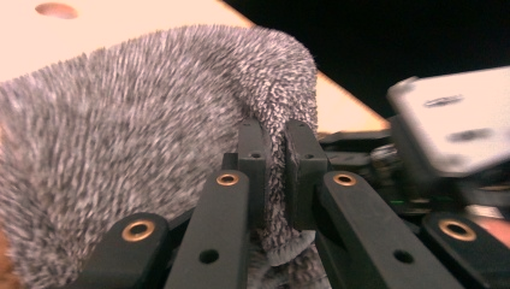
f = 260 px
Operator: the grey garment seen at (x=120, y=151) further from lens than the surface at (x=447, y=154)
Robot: yes
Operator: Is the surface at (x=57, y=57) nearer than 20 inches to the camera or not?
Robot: yes
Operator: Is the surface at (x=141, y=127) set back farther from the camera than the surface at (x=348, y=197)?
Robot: yes
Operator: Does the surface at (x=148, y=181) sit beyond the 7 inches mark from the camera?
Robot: no
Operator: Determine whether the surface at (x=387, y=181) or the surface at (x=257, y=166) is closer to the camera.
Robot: the surface at (x=257, y=166)
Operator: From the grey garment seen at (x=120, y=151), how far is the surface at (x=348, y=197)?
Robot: 4.3 inches
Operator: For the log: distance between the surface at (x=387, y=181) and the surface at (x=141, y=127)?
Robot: 5.7 inches
